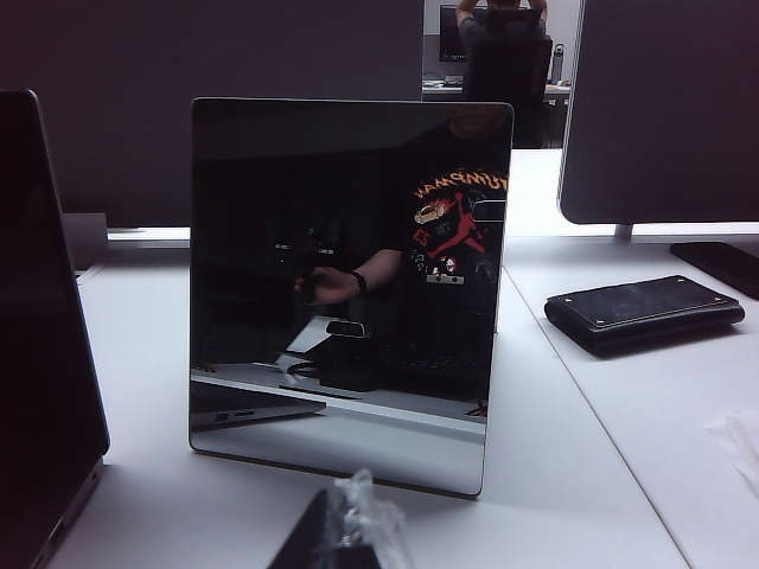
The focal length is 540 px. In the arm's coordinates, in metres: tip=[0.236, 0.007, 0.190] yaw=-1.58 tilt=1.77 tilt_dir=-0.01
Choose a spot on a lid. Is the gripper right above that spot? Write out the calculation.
Lid: pixel (42, 298)
Going straight down, the gripper lands: below the picture
Gap right in the picture ~ -0.180 m
Gap up in the picture ~ 0.190 m
Picture right, in the arm's axes = (cos(yaw), sin(yaw)) = (cos(-1.58), sin(-1.58)) = (-0.009, -1.000)
Picture up, in the arm's axes = (-sin(yaw), cos(yaw)) = (1.000, -0.009)
Move = gap right * picture right + gap up * picture up = -0.180 * (-0.009, -1.000) + 0.190 * (1.000, -0.009) = (0.192, 0.178) m
New position = tip + move = (0.236, 0.007) + (0.192, 0.178) = (0.428, 0.185) m
Length of the move = sqrt(0.192**2 + 0.178**2) = 0.262 m
Lined up (within 0.02 m)? 0.262 >= 0.02, so no
